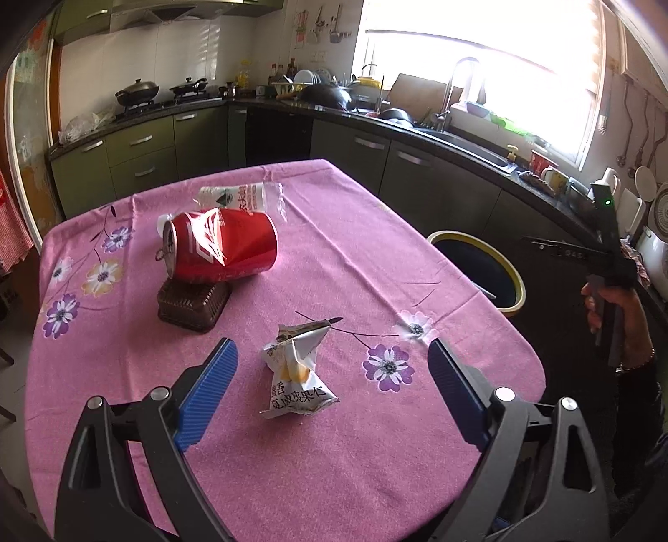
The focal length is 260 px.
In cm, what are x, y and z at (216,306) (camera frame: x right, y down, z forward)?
(-10.9, 3.1, 22.6)

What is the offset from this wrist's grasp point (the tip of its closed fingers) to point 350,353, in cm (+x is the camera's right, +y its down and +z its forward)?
(1.6, 3.6, 8.9)

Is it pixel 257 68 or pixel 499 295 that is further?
pixel 257 68

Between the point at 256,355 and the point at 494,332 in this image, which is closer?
the point at 256,355

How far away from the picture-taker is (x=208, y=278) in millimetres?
209

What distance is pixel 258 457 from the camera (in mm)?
142

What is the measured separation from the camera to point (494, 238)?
0.669 m

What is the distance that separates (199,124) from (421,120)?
133.9 centimetres

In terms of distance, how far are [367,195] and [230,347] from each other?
1.368ft

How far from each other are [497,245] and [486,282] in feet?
0.825

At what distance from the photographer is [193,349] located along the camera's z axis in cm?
19.7

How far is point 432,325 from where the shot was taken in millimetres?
255

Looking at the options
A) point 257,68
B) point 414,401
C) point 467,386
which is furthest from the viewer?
point 257,68

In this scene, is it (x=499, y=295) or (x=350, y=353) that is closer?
(x=350, y=353)

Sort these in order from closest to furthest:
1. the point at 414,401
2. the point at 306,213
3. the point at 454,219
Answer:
the point at 414,401 → the point at 306,213 → the point at 454,219

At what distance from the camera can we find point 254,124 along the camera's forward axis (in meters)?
1.245

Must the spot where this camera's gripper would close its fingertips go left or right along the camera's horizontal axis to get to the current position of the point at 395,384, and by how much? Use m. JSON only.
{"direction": "right", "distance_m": 0.055}

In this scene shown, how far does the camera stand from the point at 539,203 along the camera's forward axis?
1.694 ft

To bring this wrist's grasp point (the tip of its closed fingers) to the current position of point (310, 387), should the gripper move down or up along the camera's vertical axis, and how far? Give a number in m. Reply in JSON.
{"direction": "down", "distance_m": 0.035}

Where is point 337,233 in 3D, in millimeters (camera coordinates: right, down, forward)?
(7, -56, 357)

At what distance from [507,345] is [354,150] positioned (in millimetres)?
871

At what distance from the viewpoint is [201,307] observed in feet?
0.668

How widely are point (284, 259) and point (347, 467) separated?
0.230 m

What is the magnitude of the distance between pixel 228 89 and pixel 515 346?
211.4cm

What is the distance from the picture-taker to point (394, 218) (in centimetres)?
41.5

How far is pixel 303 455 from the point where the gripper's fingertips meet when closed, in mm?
98

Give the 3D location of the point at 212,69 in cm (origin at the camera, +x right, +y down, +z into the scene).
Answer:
(-95.7, -163.8, 140.8)
